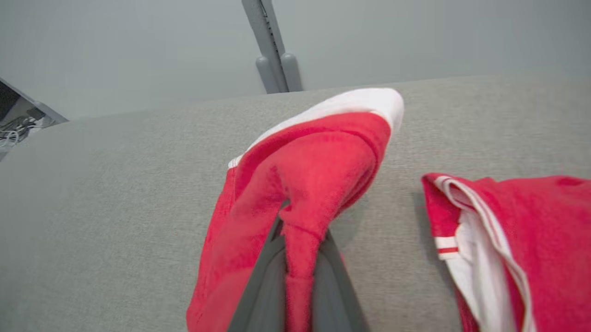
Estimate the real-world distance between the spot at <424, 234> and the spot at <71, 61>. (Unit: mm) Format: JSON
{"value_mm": 1034}
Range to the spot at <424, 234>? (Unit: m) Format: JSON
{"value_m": 0.190}
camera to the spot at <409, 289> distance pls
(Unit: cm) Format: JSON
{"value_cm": 17.4}
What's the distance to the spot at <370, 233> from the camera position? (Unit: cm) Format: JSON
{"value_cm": 20.0}
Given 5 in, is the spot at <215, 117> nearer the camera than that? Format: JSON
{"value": false}
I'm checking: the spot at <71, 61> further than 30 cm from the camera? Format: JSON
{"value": true}
